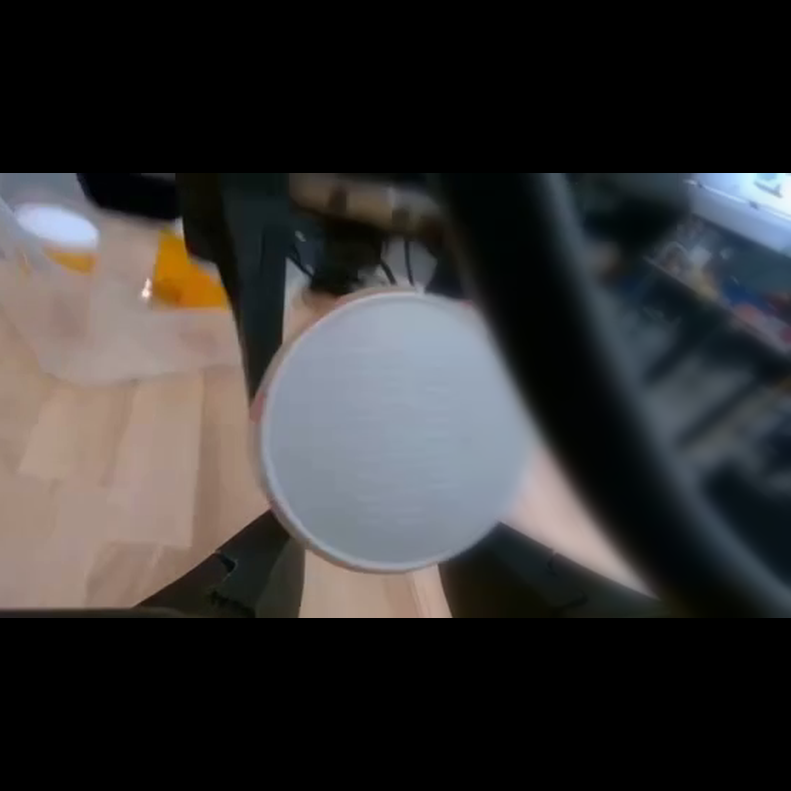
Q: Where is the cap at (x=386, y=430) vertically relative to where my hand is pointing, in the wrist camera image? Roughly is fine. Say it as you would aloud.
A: Thirty-two millimetres up.
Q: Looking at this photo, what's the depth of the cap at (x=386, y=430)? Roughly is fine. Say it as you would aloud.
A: Sixty-eight millimetres.
